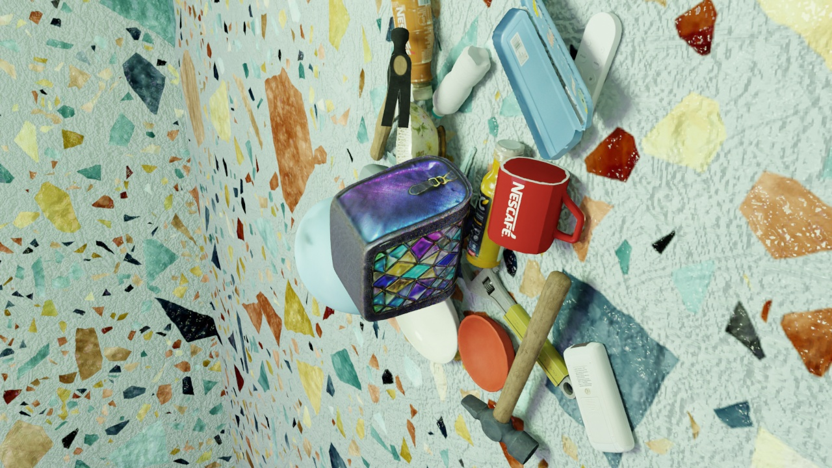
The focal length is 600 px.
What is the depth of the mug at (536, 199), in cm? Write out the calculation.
Edges: (534, 158), (534, 254)
Real size parallel to the image plane ≈ 12.0 cm
Size in the image = 254 - 158 = 96 px
Depth = focal length · real size / size in the image = 600 · 12.0 / 96 = 75.0 cm
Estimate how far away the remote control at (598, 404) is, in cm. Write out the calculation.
Edges: (581, 343), (615, 452)
Real size parallel to the image plane ≈ 14.5 cm
Size in the image = √((615 - 581)² + (452 - 343)²) = 114 px
Depth = focal length · real size / size in the image = 600 · 14.5 / 114 = 76.3 cm
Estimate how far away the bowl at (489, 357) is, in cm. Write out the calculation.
Edges: (473, 313), (499, 390)
Real size parallel to the image plane ≈ 12.6 cm
Size in the image = √((499 - 473)² + (390 - 313)²) = 81 px
Depth = focal length · real size / size in the image = 600 · 12.6 / 81 = 93.3 cm
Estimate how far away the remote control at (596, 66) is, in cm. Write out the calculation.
Edges: (612, 13), (593, 109)
Real size parallel to the image plane ≈ 11.2 cm
Size in the image = √((612 - 593)² + (109 - 13)²) = 98 px
Depth = focal length · real size / size in the image = 600 · 11.2 / 98 = 68.6 cm
